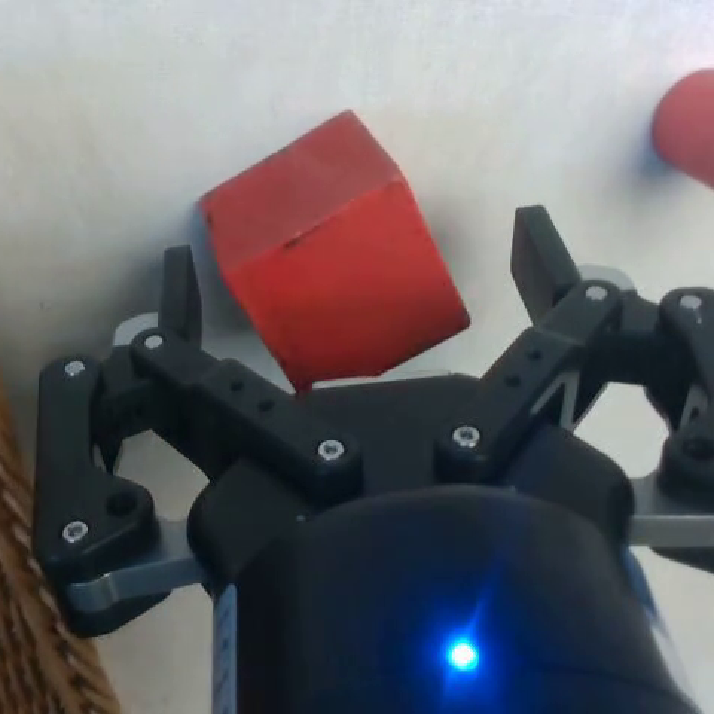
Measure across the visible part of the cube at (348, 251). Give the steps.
Physical size ≈ 4.7 cm
Edge pixels: (246, 310), (420, 211)
Size in the image = sqrt((420 - 246)^2 + (310 - 211)^2) = 200 px
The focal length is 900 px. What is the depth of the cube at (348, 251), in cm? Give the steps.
Depth = focal length * physical size / size in the image = 900 * 4.7 / 200 = 21.1 cm
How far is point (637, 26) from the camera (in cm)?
24.7
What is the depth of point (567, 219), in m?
0.276
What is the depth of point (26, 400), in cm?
27.9
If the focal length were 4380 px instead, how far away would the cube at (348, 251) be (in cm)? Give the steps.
Depth = focal length * physical size / size in the image = 4380 * 4.7 / 200 = 102.9 cm
